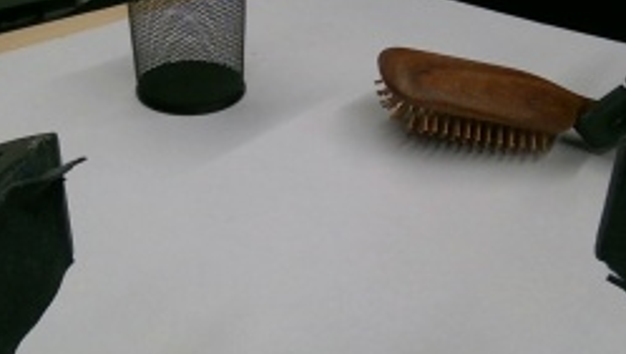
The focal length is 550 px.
**Question:** From the camera's point of view, is the spot at (x=551, y=217) more than 20 centimeters away? Yes or no?
**Answer:** Yes.

**Question:** Of the spot at (x=514, y=187) and the spot at (x=272, y=48), which has the smaller depth?
**Answer:** The spot at (x=514, y=187).

**Question:** Is the hairbrush near (x=471, y=91) set back farther from the camera than the spot at (x=330, y=71)? Yes or no?
**Answer:** No.

**Question:** How distant is the spot at (x=514, y=187) from the hairbrush near (x=471, y=91)? A rough figure will do.
**Answer:** 7 centimeters.

